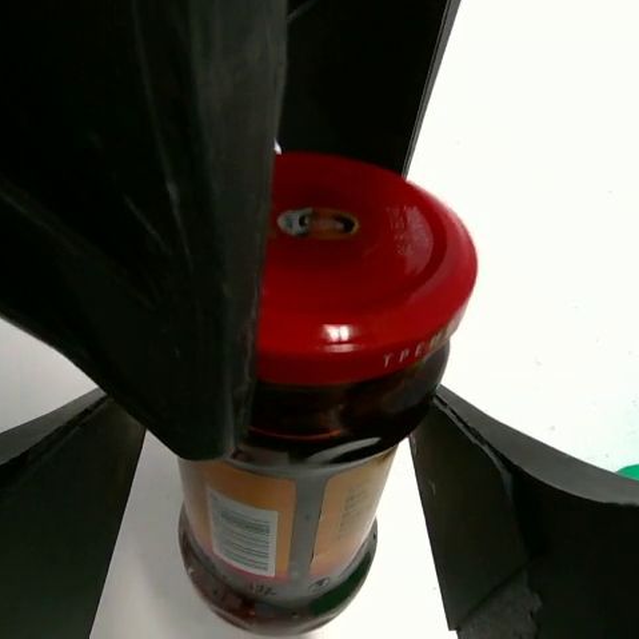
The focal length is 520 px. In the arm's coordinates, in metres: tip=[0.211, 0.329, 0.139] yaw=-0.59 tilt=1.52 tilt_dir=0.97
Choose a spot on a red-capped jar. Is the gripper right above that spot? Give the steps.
Red-capped jar: pixel (370, 278)
Spot straight below the gripper: (275, 384)
Offset right in the image ≈ 0.013 m
Offset up in the image ≈ -0.017 m, ignoring height (the point only appears above the landing spot because of the viewpoint)
Image right, in the arm's axes = (cos(yaw), sin(yaw)) = (cos(-0.59), sin(-0.59)) = (0.831, -0.556)
Image up, in the arm's axes = (-sin(yaw), cos(yaw)) = (0.556, 0.831)
Move = offset right × image right + offset up × image up = 0.013 × (0.831, -0.556) + (-0.017) × (0.556, 0.831) = (0.001, -0.021) m
Goal = tip + move = (0.211, 0.329) + (0.001, -0.021) = (0.212, 0.308) m
Length of the move = √(0.001² + (-0.021)²) = 0.021 m
Lined up (within 0.02 m)? 0.021 ≥ 0.02, so no
